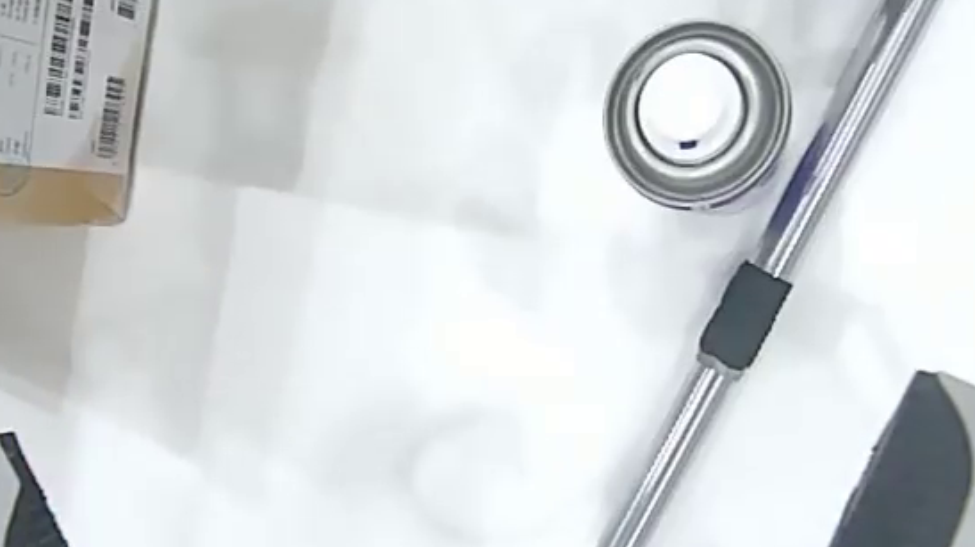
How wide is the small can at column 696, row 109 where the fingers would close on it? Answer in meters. 0.043 meters
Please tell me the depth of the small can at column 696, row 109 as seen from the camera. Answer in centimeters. 19.4 centimeters
